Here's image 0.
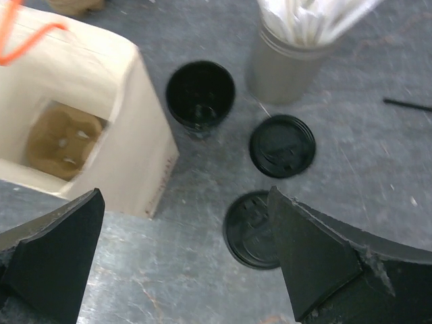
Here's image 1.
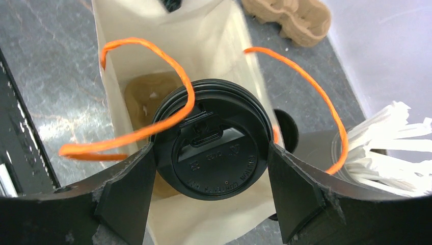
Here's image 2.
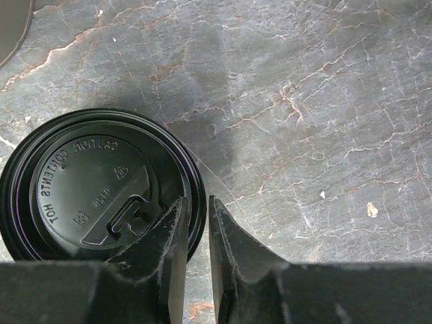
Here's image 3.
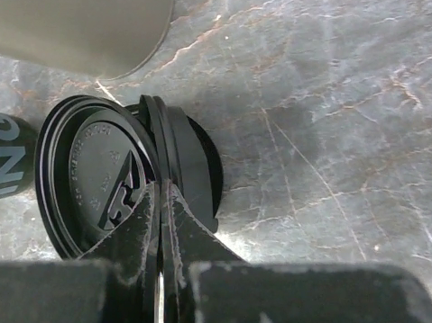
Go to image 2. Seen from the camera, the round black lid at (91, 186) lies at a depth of 6.1 inches.
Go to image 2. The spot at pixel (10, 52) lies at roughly 6.4 inches from the camera.
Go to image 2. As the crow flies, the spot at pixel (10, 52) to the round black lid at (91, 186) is 3.2 inches.
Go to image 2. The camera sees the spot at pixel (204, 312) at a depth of 8.2 inches.
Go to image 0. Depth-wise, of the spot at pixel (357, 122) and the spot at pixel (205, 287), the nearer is the spot at pixel (205, 287).
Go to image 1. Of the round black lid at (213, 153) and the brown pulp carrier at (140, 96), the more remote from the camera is the brown pulp carrier.
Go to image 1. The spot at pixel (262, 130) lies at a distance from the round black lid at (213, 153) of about 1.4 inches.
